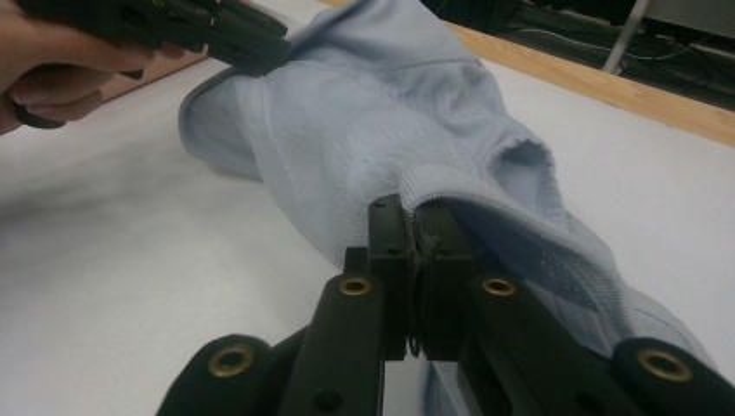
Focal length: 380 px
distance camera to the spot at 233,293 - 221 millimetres.
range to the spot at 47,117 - 209 millimetres.
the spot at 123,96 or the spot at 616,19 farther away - The spot at 616,19.
